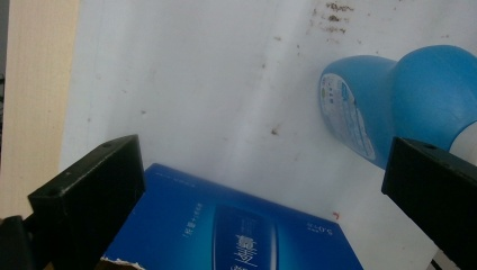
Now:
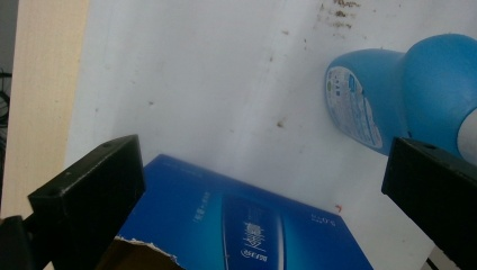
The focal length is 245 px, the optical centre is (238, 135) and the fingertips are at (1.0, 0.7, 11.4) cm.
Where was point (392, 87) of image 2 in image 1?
[382, 99]
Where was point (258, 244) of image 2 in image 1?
[249, 259]
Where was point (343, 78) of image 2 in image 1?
[336, 86]
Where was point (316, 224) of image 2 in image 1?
[312, 233]
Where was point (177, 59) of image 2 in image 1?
[169, 67]
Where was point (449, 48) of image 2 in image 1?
[440, 61]
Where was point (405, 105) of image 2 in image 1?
[396, 118]
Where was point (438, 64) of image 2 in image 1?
[428, 78]
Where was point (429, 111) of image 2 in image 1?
[419, 127]
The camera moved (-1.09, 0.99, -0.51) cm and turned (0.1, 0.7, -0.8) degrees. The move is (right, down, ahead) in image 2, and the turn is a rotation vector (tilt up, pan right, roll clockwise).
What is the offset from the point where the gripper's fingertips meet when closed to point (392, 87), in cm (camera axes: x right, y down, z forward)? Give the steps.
In image 1: (382, 99)
Lens distortion: small
Without the rotation = (382, 99) rotated by (-0.1, -0.7, 0.8) degrees = (378, 102)
Shift in y = 102 - 87 = 15 px
Pixels from centre = 102 - 135 = -33 px
Depth = (focal length * move down - pixels from centre * move ahead) / shift = (245 * 0.99 - (-33) * (-0.51)) / 15 = (242.55 - 16.83) / 15 = 225.72 / 15 = 15.0 cm
Right of the camera = (x - centre x) * depth / focal length = (392 - 238) * 15.0 / 245 = 9.4 cm
Down from the camera = (y - centre y) * depth / focal length = (87 - 135) * 15.0 / 245 = -2.9 cm
From the fingertips = (right, down, depth) - fingertips = (9.4, -2.9, 15.0) - (1.0, 0.7, 11.4) = (8.4, -3.6, 3.6) cm
Would closing now pinch that exact spot? no
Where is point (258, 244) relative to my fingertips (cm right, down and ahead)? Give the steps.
In image 1: (249, 259)
Lens distortion: small
Without the rotation = (249, 259) rotated by (-0.1, -0.7, 0.8) degrees = (244, 260)
Shift in y = 260 - 244 = 16 px
Pixels from centre = 260 - 135 = 125 px
Depth = (focal length * move down - pixels from centre * move ahead) / shift = (245 * 0.99 - 125 * (-0.51)) / 16 = (242.55 - (-63.75)) / 16 = 306.3 / 16 = 19.1 cm
Right of the camera = (x - centre x) * depth / focal length = (258 - 238) * 19.1 / 245 = 1.6 cm
Down from the camera = (y - centre y) * depth / focal length = (244 - 135) * 19.1 / 245 = 8.5 cm
From the fingertips = (right, down, depth) - fingertips = (1.6, 8.5, 19.1) - (1.0, 0.7, 11.4) = (0.6, 7.8, 7.7) cm
Would closing now pinch that exact spot? no
